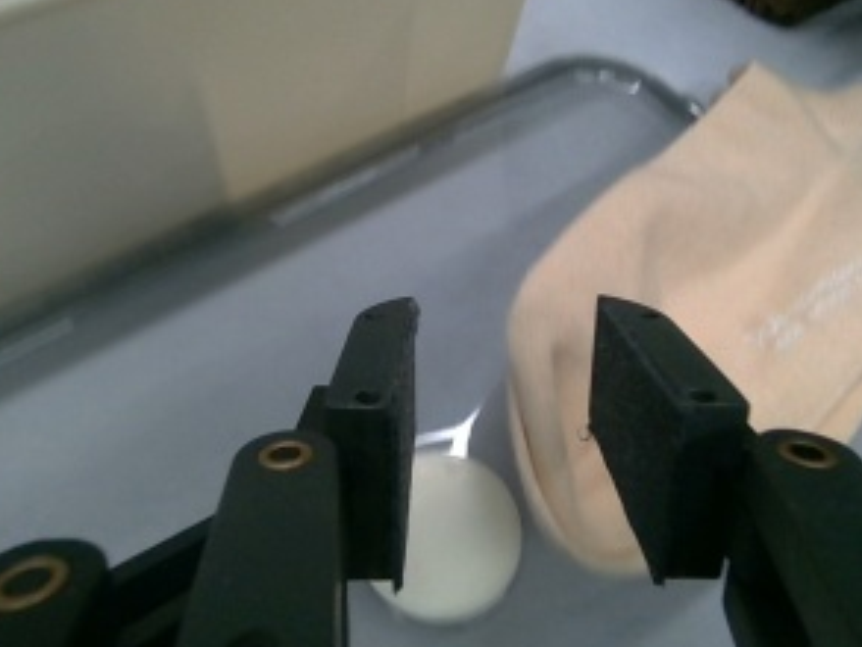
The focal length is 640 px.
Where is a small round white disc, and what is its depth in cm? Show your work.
Position in the image: (463, 563)
Edge pixels: (430, 620), (482, 467)
Apparent size = √((482 - 430)² + (620 - 467)²) = 162 px
Real size ≈ 3.3 cm
Depth = focal length · real size / apparent size = 640 · 3.3 / 162 = 13.0 cm
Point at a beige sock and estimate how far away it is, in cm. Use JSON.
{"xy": [822, 257], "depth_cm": 14.2}
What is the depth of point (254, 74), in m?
0.14
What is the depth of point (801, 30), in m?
0.25
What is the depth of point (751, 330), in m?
0.13
